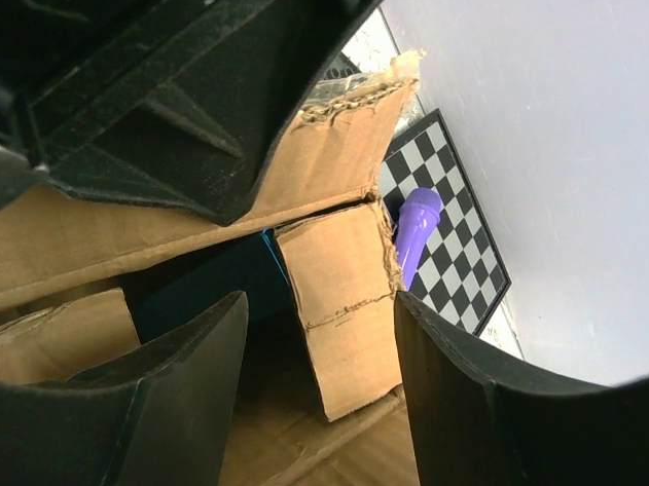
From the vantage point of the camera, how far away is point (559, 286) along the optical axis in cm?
63.1

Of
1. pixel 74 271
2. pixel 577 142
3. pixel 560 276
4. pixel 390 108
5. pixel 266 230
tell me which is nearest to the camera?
pixel 74 271

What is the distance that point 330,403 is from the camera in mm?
179

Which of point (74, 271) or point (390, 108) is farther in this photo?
point (390, 108)

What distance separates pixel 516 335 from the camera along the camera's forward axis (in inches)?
28.29

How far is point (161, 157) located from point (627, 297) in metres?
0.675

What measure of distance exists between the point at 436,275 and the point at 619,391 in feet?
1.714

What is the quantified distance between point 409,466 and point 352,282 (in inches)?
3.09

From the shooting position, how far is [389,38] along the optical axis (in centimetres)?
57.0

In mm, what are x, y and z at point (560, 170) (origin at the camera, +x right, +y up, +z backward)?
(319, 99, -543)

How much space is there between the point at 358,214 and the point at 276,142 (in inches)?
3.29

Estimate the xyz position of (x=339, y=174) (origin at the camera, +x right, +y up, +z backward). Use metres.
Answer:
(0.006, 0.028, -0.163)

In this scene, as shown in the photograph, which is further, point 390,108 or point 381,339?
point 381,339

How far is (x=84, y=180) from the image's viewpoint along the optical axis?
72 mm

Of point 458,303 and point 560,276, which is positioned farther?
point 560,276

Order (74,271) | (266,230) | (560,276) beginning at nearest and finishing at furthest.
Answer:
(74,271), (266,230), (560,276)

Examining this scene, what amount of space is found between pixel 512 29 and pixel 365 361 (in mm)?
493

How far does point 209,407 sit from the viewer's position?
10.0 cm

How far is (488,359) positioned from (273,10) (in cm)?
8.1

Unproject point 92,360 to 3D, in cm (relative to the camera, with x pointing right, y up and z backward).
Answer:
(-7.4, -3.8, -12.8)

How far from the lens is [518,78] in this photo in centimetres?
51.9

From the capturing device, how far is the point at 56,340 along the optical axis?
119 mm

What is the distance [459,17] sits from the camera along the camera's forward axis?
0.530 meters
